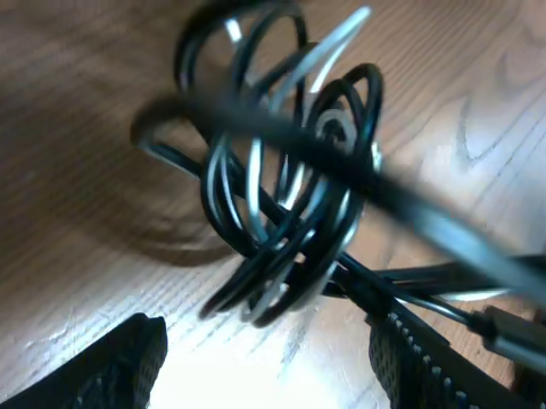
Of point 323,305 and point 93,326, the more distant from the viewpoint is point 323,305.
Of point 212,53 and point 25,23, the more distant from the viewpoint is point 212,53.
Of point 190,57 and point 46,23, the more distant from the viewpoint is point 190,57.
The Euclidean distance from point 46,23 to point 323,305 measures 18.2 centimeters.
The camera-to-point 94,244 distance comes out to 14.6 centimeters.
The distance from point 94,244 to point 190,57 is 9.5 centimeters.
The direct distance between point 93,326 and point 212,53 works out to 13.2 centimeters.
